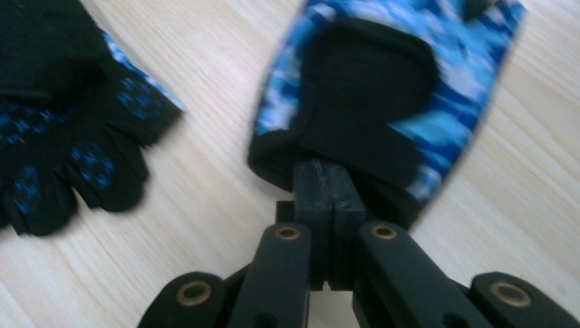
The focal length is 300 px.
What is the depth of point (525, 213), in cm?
11.3
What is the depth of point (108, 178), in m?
0.112
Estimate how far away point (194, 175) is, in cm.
11.8
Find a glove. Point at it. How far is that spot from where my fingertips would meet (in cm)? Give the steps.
Where the fingertips would meet: at (312, 186), depth ≈ 11.2 cm
Glove: at (88, 110), depth ≈ 11.6 cm
Ahead = object depth - fingertip depth = 11.6 - 11.2 = 0.4 cm
Right of the fingertips ≈ -8.8 cm
Down from the fingertips ≈ -3.0 cm
Distance = √(ahead² + right² + down²) = √(0.4² + (-8.8)² + (-3.0)²) = 9.3 cm
